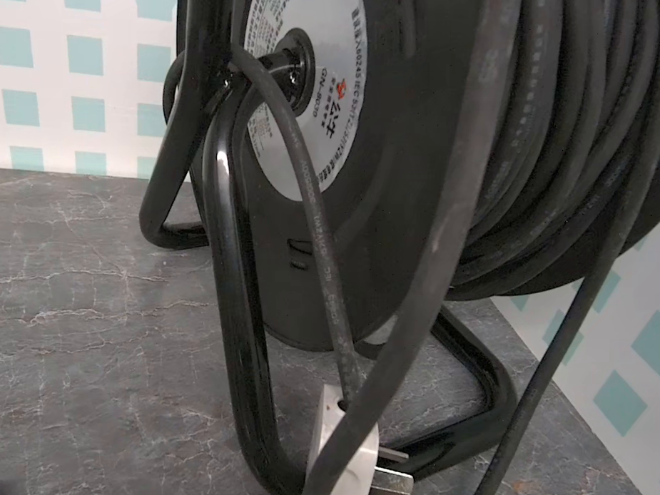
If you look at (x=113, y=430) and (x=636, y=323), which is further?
(x=636, y=323)

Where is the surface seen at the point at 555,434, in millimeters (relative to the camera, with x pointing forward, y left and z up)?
(293, -126, -100)

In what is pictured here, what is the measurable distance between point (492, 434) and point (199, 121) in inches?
8.44

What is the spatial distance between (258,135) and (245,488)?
0.485 ft

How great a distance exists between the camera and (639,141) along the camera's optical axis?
0.509 ft

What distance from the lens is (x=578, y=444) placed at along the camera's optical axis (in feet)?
0.952

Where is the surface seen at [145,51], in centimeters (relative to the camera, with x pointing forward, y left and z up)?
(43.0, 17.2, 16.8)

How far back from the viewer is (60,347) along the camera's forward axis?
0.248 metres

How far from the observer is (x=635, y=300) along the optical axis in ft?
1.059

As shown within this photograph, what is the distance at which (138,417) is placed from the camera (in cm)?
22.6

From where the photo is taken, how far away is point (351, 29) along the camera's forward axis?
0.491ft

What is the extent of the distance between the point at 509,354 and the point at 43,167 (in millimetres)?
406

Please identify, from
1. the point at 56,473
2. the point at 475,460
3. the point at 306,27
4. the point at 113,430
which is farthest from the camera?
the point at 475,460

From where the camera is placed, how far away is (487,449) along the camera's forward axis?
0.877ft

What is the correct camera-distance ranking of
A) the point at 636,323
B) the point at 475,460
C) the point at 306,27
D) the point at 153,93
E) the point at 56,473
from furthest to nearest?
the point at 153,93, the point at 636,323, the point at 475,460, the point at 56,473, the point at 306,27

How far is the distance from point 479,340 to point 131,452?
0.742 ft

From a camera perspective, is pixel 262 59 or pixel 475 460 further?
pixel 475 460

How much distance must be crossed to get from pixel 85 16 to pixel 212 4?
286 millimetres

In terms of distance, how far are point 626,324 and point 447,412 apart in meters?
0.128

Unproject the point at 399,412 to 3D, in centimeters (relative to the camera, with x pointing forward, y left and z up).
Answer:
(27.5, -3.7, -8.7)

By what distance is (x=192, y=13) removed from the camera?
0.632 feet

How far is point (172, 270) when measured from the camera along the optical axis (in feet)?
1.071
